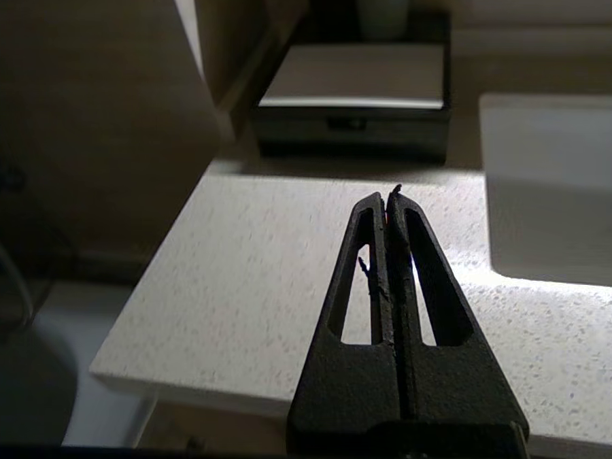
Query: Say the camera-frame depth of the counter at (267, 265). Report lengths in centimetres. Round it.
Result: The camera is 41 cm from the counter at (267, 265).
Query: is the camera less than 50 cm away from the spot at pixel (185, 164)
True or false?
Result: false
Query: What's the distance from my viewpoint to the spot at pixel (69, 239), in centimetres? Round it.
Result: I'd say 84 cm.
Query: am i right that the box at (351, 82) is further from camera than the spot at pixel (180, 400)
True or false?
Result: true
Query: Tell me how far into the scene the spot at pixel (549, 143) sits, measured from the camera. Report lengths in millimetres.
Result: Estimated at 559 mm.
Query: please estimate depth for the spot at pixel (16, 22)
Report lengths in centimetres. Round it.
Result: Around 51 cm.
